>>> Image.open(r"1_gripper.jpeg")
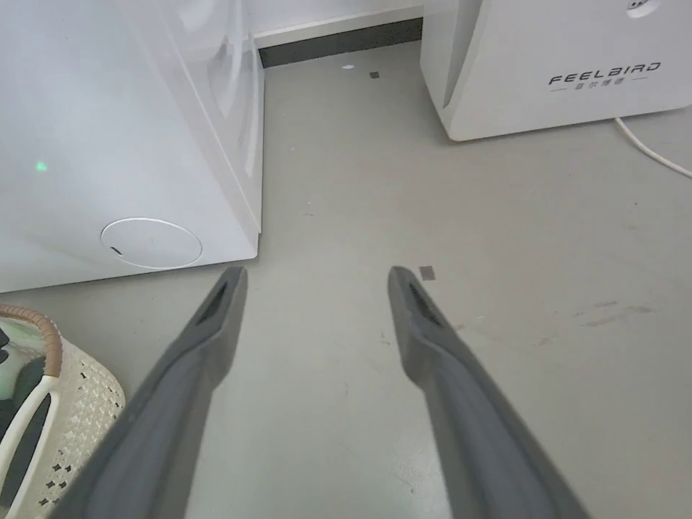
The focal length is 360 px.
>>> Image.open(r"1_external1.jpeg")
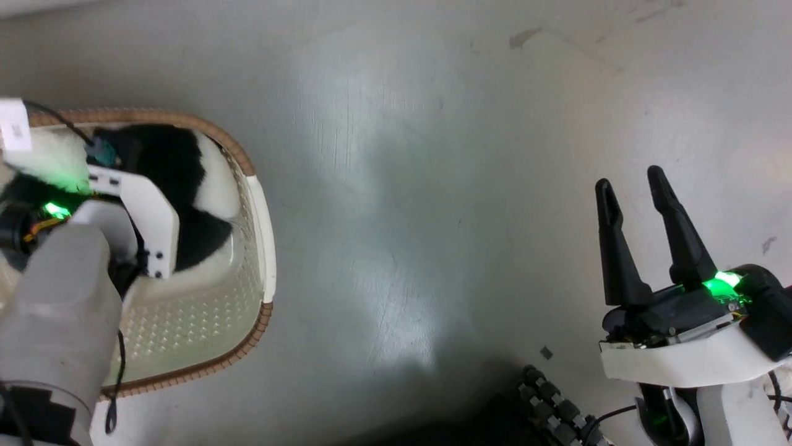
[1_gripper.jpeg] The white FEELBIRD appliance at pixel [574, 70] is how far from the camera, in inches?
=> About 18.8 in.
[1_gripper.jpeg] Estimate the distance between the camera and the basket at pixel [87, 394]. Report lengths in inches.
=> Roughly 12.5 in.
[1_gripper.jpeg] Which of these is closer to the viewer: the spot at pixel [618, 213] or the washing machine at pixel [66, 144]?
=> The washing machine at pixel [66, 144].
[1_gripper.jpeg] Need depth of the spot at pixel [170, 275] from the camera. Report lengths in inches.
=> Maybe 19.6 in.
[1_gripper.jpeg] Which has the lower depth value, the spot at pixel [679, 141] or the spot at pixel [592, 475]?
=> The spot at pixel [592, 475] is nearer.
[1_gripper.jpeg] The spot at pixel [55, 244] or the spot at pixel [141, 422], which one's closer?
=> The nearer one is the spot at pixel [141, 422].
